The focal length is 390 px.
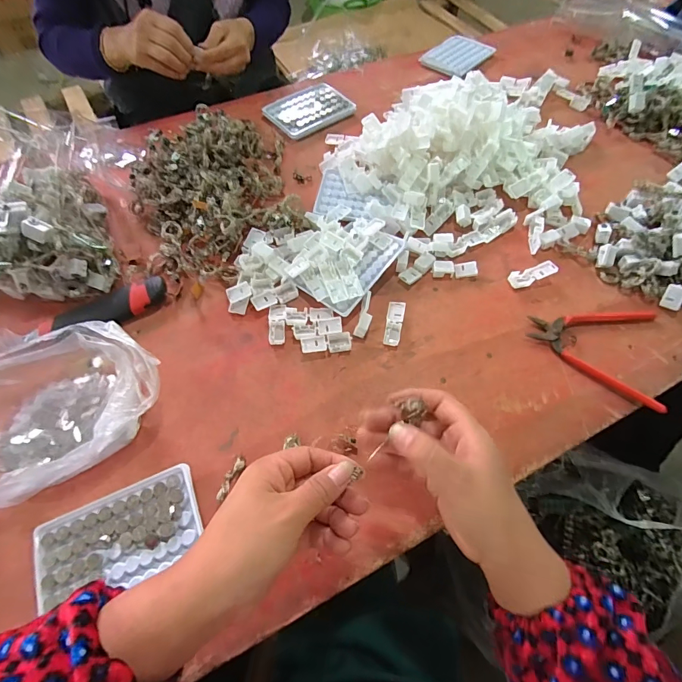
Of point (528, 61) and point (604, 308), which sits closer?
point (604, 308)

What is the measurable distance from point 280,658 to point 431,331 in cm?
36.8

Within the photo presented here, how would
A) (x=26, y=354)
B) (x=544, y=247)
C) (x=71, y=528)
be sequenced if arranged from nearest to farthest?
(x=71, y=528) → (x=26, y=354) → (x=544, y=247)

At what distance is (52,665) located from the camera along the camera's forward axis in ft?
0.62

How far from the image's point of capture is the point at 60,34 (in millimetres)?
693

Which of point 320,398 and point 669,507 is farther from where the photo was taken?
point 669,507

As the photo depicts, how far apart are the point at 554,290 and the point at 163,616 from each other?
492mm

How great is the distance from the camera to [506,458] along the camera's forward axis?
37.2 cm

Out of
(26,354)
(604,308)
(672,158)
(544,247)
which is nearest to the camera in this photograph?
(26,354)

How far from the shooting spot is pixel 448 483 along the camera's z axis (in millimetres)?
258

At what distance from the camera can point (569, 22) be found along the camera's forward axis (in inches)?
31.47

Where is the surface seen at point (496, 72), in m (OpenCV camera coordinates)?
(0.290, -0.497, 0.725)

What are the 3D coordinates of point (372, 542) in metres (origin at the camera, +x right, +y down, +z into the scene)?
(0.028, 0.176, 0.340)

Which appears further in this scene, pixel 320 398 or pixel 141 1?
pixel 141 1

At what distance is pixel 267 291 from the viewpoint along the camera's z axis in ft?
1.53

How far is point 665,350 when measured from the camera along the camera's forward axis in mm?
432

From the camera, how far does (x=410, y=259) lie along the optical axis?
0.49 metres

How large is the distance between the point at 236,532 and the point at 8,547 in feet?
0.87

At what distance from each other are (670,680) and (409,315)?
344mm

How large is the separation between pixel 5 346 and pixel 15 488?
13.1 centimetres

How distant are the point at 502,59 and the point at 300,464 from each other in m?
0.85

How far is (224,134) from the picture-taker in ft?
1.81

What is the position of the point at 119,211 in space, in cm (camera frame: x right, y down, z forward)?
(-30.6, -17.9, 54.3)
